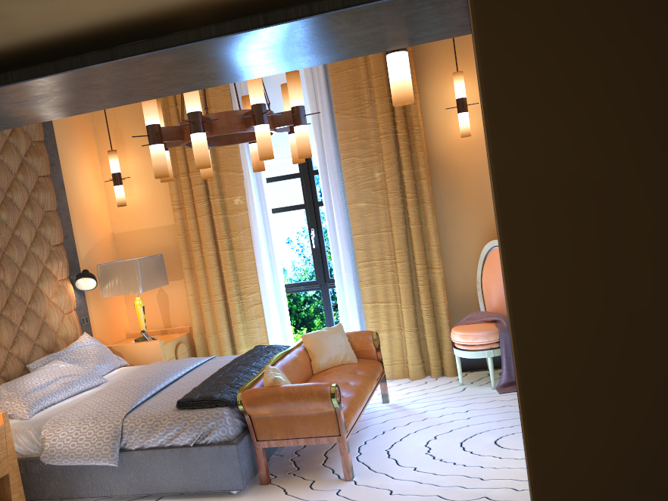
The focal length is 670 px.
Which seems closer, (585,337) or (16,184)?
(585,337)

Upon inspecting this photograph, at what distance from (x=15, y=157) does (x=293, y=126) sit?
238 cm

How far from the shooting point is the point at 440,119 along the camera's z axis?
19.3 feet

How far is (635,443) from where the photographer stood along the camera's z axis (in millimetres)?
1150

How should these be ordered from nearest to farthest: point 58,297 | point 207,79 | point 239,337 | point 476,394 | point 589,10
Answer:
1. point 589,10
2. point 207,79
3. point 476,394
4. point 58,297
5. point 239,337

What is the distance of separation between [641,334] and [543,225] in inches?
9.7

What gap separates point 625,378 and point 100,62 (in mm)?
1575

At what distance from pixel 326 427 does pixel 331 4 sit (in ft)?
9.03

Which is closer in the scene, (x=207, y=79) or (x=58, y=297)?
(x=207, y=79)

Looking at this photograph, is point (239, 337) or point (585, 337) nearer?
point (585, 337)

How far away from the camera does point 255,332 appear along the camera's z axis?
20.7 feet

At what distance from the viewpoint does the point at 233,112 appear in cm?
403

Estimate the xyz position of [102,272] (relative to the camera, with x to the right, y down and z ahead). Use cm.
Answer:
(-206, 20, 598)

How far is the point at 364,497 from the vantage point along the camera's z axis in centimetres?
367

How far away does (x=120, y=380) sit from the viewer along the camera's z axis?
191 inches

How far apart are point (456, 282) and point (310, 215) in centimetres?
154

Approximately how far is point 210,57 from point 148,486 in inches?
117

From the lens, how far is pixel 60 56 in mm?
2091

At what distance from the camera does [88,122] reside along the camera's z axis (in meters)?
6.56

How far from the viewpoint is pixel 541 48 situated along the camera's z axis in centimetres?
113

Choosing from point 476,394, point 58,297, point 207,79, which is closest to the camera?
point 207,79

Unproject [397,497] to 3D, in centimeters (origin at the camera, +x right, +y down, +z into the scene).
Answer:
(34, 135, 361)

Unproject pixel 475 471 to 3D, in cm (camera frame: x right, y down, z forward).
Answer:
(81, 127, 379)
